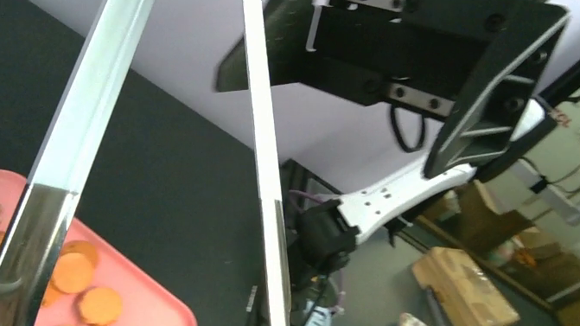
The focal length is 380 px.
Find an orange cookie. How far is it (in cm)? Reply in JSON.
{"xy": [99, 305], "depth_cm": 38.7}
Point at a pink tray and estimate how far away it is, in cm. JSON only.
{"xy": [156, 324], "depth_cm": 42.0}
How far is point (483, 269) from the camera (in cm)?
315.7
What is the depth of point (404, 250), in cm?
87.7
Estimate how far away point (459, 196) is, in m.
3.100
